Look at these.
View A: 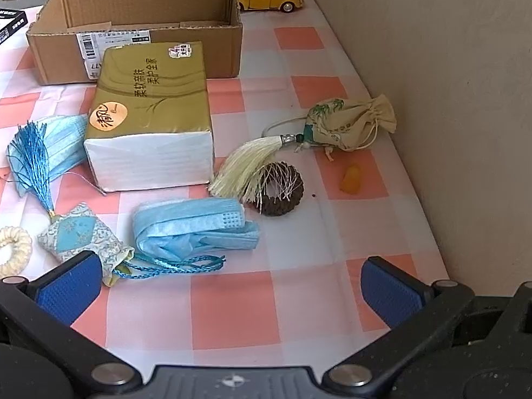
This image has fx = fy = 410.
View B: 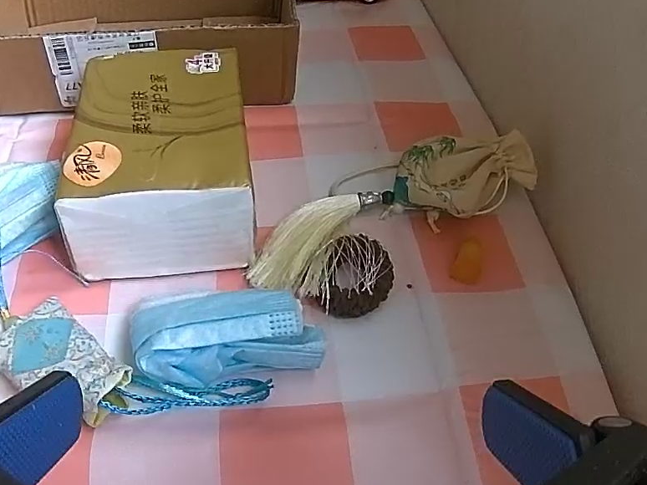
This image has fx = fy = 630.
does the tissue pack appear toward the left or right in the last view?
Left
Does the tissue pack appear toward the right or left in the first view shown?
Left
